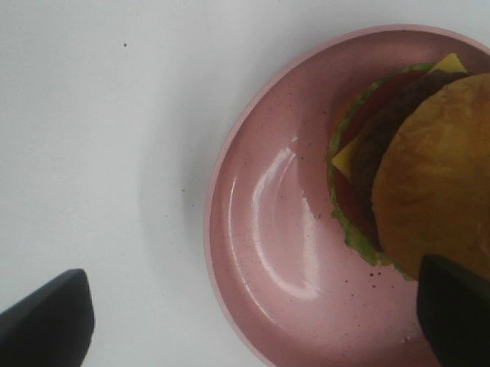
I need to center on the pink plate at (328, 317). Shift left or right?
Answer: The pink plate lies to the gripper's right.
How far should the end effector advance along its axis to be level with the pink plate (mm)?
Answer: Moving straight along its axis, the tool tip reaches the level of the pink plate after 101 mm.
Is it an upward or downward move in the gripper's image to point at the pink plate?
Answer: In this camera frame, the fingers aim at the pink plate once they move down.
